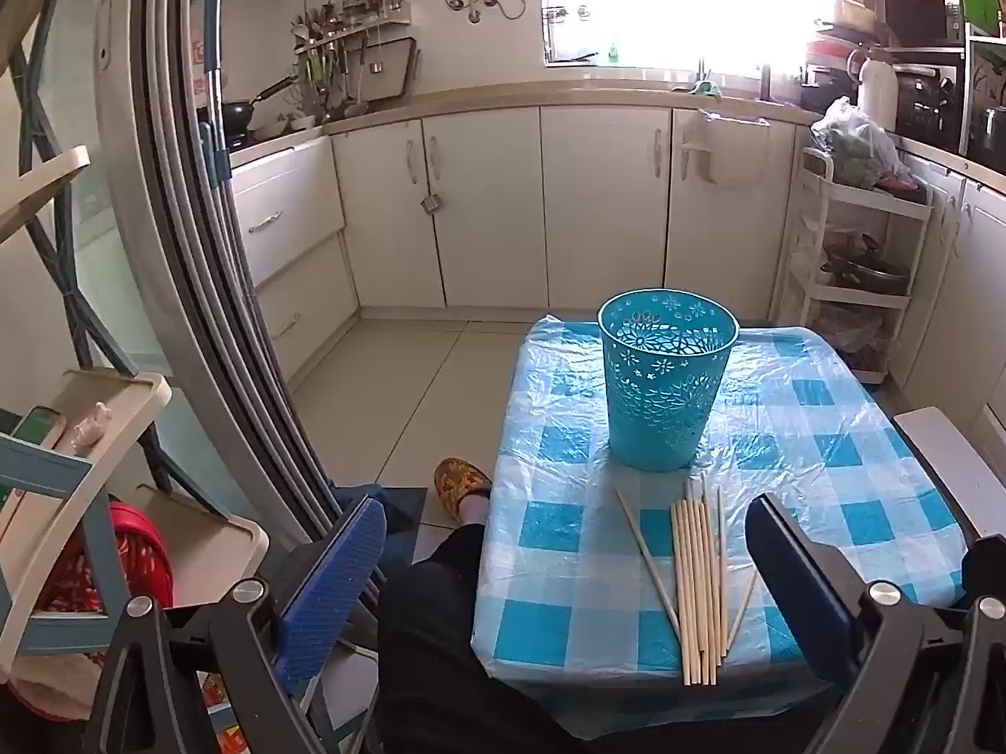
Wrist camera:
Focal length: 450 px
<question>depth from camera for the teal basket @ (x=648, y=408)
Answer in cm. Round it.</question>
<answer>~41 centimetres</answer>
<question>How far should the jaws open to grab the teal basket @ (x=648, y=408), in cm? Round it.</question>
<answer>~11 centimetres</answer>
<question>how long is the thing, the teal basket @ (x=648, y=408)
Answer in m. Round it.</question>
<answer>~0.19 metres</answer>
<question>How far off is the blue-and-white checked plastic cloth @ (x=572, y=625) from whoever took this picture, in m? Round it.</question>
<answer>~0.32 metres</answer>
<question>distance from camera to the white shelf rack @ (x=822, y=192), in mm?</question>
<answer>~918 millimetres</answer>
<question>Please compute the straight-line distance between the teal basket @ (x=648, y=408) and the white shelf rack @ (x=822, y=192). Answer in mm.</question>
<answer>~902 millimetres</answer>
